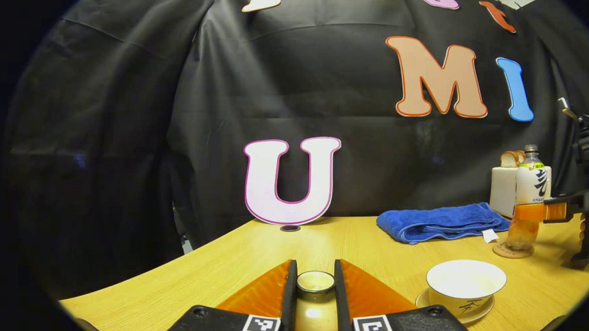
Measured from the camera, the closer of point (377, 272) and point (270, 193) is point (377, 272).
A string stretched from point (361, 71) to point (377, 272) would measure 0.602 meters.
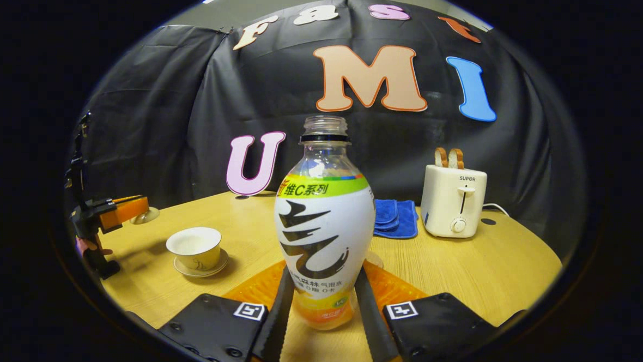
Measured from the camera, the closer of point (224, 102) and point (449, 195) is point (449, 195).
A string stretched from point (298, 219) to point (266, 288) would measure 0.064 meters.
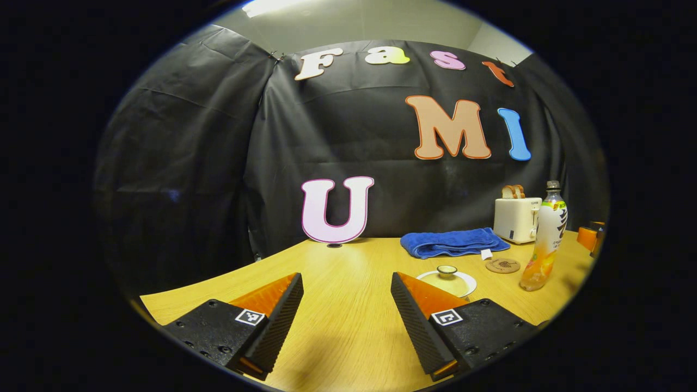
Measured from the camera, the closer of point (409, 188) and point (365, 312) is point (365, 312).
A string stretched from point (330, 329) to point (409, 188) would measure 0.579 meters.
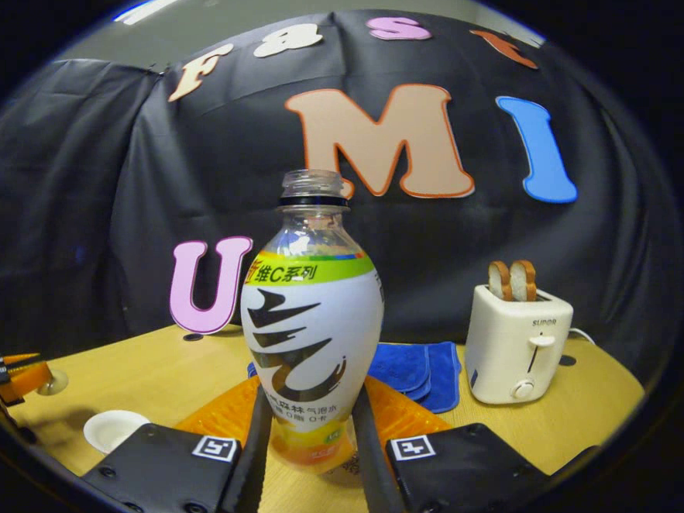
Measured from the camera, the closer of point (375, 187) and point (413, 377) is point (413, 377).
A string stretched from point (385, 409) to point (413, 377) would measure 0.291 meters.
